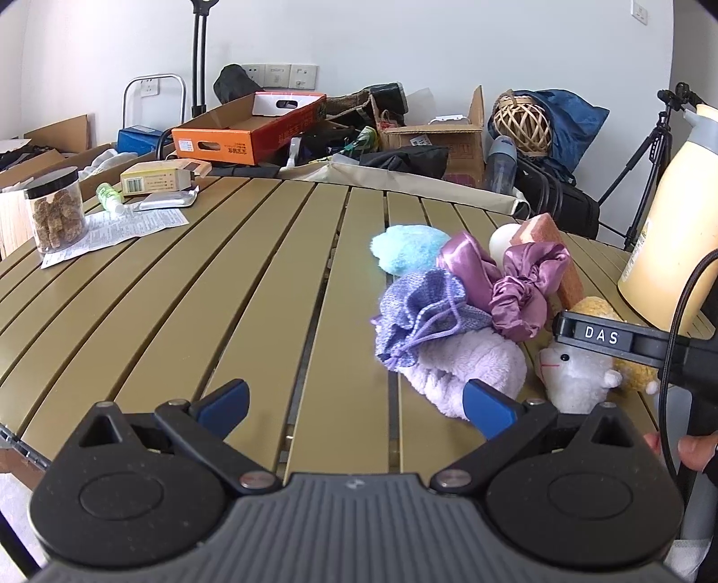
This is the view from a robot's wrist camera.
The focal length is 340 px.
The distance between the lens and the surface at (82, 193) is fifty-one centimetres.
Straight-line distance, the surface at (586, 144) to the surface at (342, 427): one hundred seven centimetres.
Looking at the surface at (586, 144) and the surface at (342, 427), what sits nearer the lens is the surface at (342, 427).
